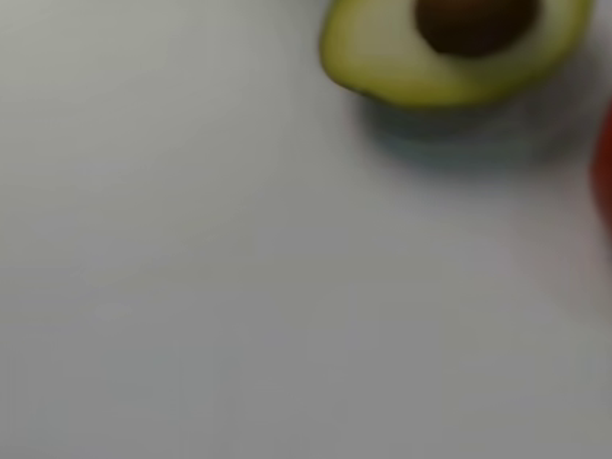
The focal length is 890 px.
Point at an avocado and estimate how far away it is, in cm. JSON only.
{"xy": [408, 41], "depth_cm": 28.9}
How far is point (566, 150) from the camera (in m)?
0.306
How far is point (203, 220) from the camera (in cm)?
32.4
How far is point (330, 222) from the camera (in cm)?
31.7
